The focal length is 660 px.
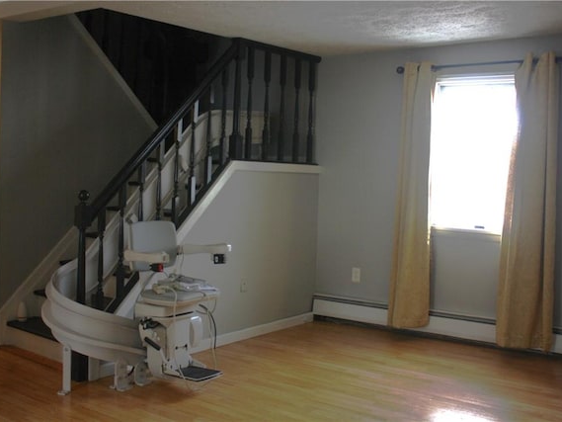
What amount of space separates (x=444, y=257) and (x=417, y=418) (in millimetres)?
1954

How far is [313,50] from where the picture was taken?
5.54 metres

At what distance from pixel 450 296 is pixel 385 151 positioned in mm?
1304

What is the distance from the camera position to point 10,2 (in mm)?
3887

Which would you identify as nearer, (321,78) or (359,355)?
(359,355)

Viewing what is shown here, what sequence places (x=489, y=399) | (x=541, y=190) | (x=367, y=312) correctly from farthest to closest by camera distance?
(x=367, y=312)
(x=541, y=190)
(x=489, y=399)

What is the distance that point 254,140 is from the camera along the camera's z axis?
5596mm

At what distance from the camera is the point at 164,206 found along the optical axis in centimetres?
485

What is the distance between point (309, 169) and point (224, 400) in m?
2.57

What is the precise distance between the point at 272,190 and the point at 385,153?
3.30ft

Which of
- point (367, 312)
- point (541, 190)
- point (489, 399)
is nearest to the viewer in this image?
point (489, 399)

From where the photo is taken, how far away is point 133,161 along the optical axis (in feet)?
14.0

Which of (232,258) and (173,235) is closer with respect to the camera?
(173,235)

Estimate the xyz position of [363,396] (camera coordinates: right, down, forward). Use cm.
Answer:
(49, 109, 388)

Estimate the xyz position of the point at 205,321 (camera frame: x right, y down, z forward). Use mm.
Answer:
(-546, 804, 4818)

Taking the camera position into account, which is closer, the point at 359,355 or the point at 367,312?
the point at 359,355

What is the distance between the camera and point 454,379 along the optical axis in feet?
14.0

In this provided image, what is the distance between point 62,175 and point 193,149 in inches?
45.6

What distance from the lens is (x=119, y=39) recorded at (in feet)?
19.1

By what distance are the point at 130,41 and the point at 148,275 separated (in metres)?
2.69

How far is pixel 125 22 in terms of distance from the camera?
593 cm

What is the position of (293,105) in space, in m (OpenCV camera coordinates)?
(0.12, -0.96, 5.98)

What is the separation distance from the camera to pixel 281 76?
18.2ft
